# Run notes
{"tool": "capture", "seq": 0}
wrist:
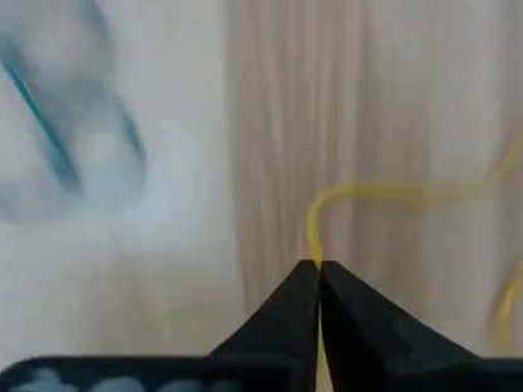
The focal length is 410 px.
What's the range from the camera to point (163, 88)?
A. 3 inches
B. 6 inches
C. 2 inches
B. 6 inches
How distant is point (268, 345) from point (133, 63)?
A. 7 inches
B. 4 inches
B. 4 inches
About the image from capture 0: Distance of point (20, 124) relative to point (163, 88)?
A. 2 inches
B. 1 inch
A. 2 inches
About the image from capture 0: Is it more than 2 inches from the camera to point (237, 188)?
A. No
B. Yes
B. Yes
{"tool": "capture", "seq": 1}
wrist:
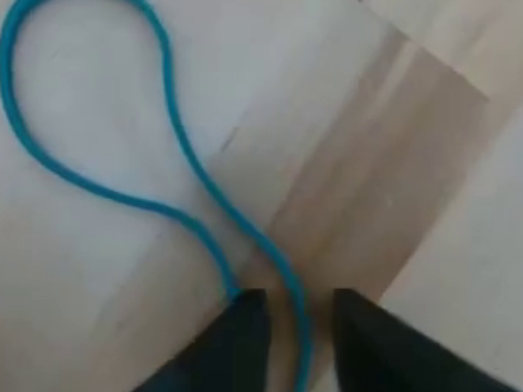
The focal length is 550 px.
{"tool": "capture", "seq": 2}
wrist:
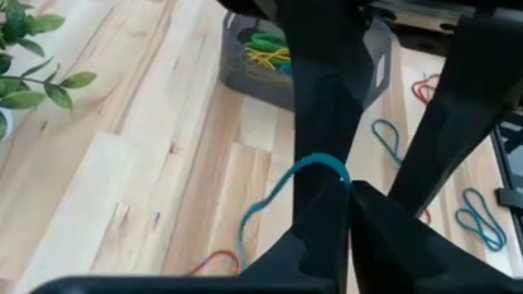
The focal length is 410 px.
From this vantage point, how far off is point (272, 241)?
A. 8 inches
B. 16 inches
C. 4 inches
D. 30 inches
B. 16 inches
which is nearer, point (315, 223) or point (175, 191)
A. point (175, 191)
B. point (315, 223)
B. point (315, 223)
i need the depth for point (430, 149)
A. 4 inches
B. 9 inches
A. 4 inches
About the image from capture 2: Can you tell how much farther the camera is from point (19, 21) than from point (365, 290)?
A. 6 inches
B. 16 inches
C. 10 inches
C. 10 inches
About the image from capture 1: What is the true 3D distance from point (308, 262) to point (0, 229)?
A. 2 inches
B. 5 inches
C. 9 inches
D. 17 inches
A. 2 inches
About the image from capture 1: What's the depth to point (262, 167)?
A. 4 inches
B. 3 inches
A. 4 inches
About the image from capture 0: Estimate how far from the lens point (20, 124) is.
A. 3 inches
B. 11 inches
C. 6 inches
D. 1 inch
C. 6 inches
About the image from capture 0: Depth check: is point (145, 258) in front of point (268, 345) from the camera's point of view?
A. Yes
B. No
B. No
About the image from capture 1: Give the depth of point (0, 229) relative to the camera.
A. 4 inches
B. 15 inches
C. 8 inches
A. 4 inches
